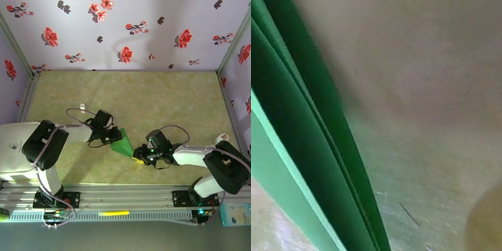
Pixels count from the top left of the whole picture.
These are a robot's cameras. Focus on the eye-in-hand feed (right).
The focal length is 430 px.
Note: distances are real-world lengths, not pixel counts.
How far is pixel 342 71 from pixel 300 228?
0.185ft

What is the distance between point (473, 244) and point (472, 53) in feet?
0.13

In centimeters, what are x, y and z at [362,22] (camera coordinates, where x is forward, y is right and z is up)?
(8.1, -0.3, 2.0)

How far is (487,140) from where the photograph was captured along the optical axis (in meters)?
0.07

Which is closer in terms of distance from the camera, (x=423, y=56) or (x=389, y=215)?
(x=423, y=56)

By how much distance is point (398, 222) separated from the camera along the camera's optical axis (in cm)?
9.8

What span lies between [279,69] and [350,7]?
25mm

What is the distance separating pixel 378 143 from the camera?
9.2 cm

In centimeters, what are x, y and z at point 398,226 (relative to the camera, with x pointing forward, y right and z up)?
(9.9, 0.5, -2.3)

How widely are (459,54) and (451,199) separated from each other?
0.03 meters

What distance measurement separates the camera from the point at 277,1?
9.5cm

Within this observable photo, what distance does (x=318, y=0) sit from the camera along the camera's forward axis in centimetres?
8.7

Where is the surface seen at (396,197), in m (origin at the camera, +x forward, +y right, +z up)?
(0.095, 0.004, -0.016)

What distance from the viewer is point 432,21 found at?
7.0 cm

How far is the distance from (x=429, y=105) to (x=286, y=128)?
39 millimetres

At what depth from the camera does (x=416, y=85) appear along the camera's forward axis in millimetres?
78

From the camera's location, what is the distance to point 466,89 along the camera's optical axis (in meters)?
0.07

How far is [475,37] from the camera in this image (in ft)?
0.22

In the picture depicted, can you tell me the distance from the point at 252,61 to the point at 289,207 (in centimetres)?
4.7
